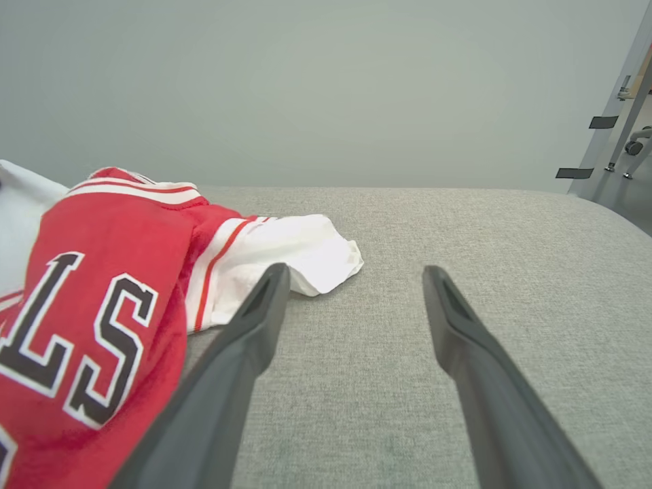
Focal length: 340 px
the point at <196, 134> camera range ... 58 centimeters
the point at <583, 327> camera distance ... 20 centimeters
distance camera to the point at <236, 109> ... 55 centimeters
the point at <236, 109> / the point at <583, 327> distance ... 54 centimeters
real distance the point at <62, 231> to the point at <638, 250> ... 42 centimeters
